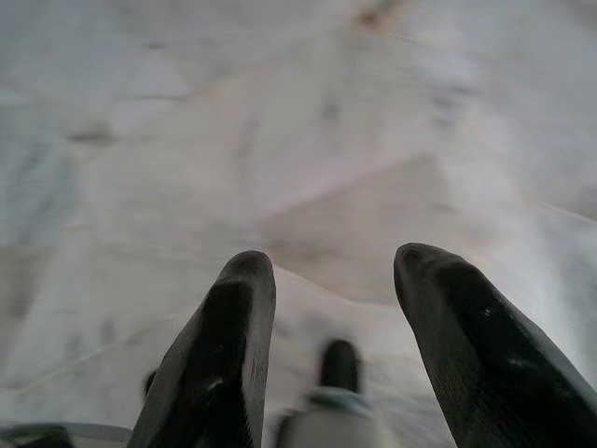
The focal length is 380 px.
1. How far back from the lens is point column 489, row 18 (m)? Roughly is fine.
0.84 m
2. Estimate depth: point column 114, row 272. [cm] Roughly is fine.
82 cm
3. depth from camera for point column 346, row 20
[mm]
855 mm
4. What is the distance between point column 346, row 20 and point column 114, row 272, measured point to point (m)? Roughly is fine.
0.77 m
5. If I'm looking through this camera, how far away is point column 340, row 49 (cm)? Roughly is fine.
84 cm
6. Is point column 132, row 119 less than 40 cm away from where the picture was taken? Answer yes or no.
no
